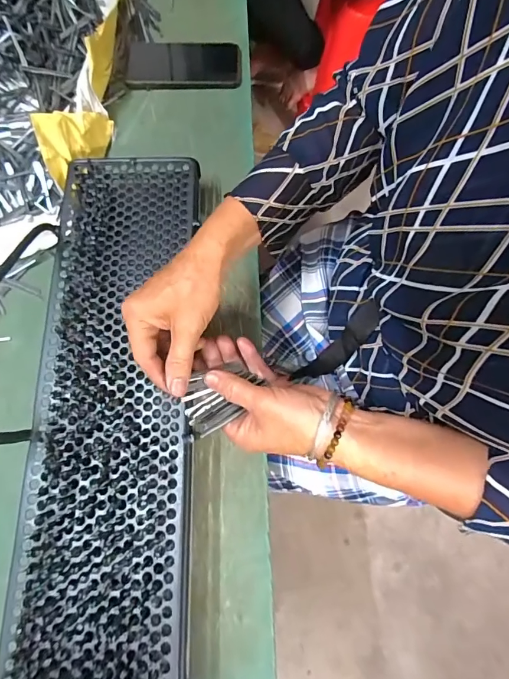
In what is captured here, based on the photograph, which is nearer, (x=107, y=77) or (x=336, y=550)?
(x=107, y=77)

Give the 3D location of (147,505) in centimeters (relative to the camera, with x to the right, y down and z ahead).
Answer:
(-9.5, 13.8, 34.9)

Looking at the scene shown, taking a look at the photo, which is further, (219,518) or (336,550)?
(336,550)

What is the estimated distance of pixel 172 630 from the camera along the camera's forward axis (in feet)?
1.087

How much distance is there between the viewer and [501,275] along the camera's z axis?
9.73 inches

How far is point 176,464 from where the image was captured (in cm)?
35.7

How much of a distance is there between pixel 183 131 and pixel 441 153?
360 mm

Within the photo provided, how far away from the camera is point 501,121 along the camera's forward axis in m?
0.224

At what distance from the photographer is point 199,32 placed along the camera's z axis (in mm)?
543

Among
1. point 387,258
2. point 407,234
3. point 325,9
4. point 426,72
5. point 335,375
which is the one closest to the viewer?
point 426,72

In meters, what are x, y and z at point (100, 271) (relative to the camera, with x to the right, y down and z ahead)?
(-0.163, -0.075, 0.396)

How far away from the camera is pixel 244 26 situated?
540 mm

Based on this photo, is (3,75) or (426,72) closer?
(426,72)

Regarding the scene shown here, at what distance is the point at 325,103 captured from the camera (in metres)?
0.328

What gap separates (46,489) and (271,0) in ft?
3.663

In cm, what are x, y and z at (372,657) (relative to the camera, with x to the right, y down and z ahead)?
(25.0, 68.0, 94.0)

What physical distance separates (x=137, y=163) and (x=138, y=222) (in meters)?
0.081

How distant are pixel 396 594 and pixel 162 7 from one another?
49.59 inches

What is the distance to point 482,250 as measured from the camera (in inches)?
10.08

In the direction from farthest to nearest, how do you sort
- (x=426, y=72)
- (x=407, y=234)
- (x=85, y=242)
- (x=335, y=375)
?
(x=335, y=375), (x=85, y=242), (x=407, y=234), (x=426, y=72)

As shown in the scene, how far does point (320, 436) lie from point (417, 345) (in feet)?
0.356

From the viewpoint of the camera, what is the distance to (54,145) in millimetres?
425

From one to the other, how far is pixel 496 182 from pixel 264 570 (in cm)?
38.1
